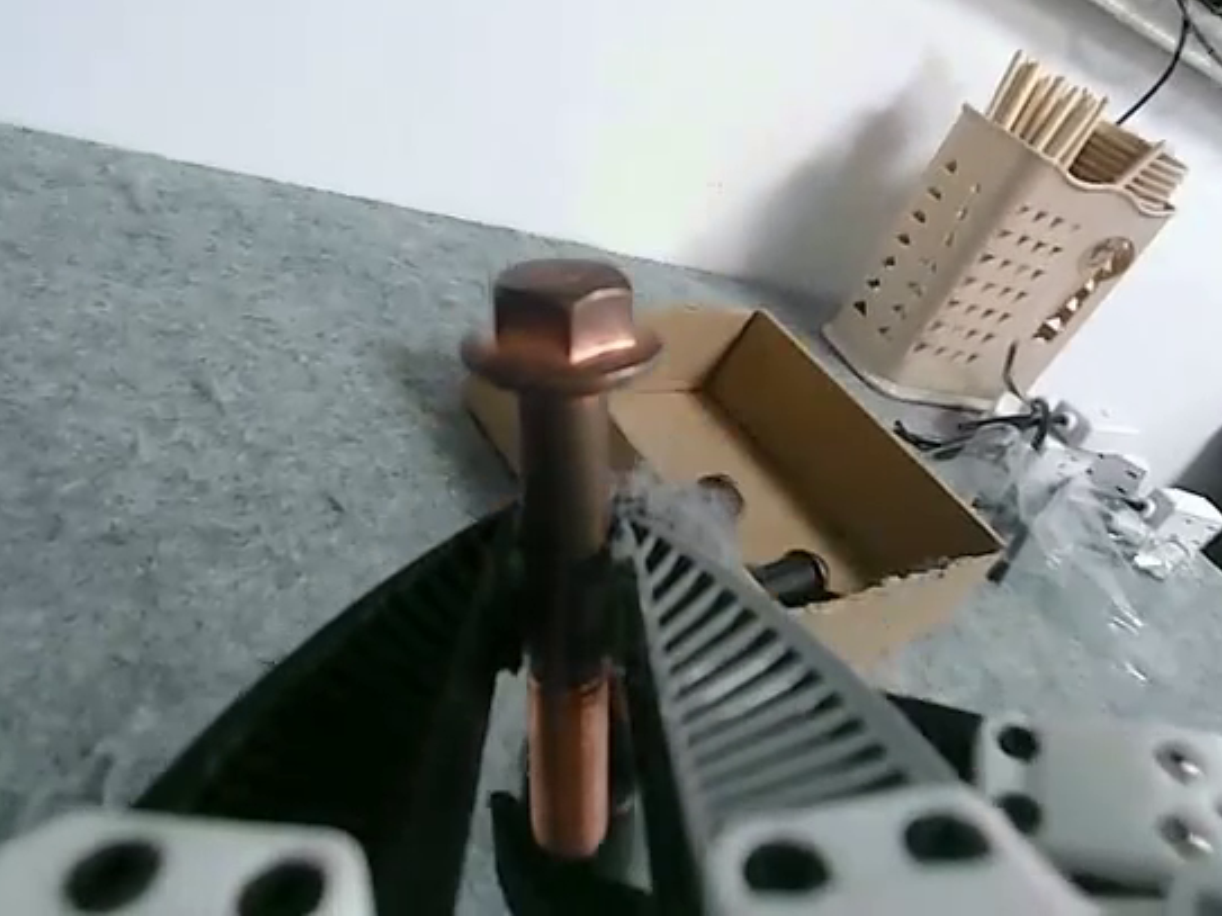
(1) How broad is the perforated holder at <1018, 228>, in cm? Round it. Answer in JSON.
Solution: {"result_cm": 21}
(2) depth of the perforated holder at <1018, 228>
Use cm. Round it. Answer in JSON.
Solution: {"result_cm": 58}
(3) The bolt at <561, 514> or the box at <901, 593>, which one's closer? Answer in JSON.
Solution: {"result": "bolt"}
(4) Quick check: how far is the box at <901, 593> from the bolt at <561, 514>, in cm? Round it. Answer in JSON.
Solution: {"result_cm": 26}
